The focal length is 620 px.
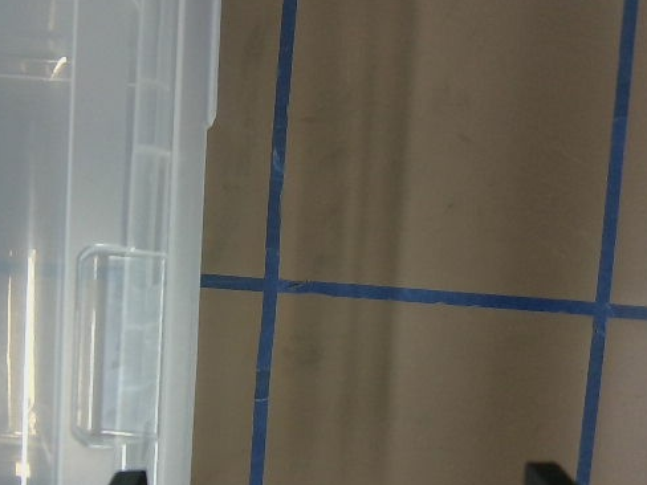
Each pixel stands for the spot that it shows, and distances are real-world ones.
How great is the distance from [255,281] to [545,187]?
21.6 centimetres

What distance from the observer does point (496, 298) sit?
449mm

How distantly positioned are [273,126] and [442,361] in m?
0.21

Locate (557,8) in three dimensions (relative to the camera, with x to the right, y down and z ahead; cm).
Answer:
(16.2, -16.2, 44.2)

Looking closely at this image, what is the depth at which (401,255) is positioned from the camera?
44.6cm

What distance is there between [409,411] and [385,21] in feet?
0.91

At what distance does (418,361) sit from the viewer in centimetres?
44.9

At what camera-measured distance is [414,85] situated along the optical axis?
1.447ft

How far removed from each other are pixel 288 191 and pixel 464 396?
19.6cm

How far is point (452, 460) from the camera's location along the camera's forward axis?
453 millimetres

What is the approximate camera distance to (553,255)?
0.45 meters

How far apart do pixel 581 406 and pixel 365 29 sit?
311 millimetres

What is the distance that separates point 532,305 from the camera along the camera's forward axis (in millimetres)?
451

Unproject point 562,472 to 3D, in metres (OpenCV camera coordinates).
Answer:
(0.054, 0.052, 0.140)

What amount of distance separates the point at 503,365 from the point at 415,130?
0.18 metres

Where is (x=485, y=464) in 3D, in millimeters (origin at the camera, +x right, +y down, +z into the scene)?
(118, 162, 454)

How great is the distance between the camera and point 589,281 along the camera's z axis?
1.480 ft

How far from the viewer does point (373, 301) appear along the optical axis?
17.56 inches
